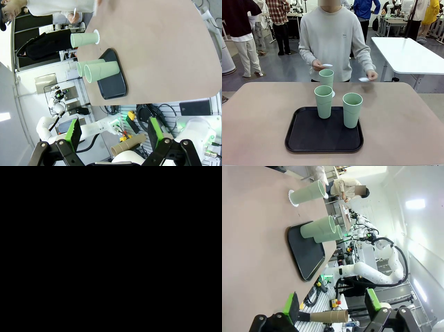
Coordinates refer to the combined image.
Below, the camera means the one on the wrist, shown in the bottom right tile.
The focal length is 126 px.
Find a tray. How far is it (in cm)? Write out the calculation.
Pixel: (307, 254)
Endpoints: (298, 224), (315, 274)
Span in the image = √((315 − 298)² + (274 − 224)²) = 53 px
Actual span ≈ 26.5 cm
Depth = focal length × actual span / span in the image = 126 × 26.5 / 53 = 63.0 cm
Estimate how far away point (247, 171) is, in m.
0.298
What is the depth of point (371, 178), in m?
3.689
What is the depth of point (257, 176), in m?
0.345
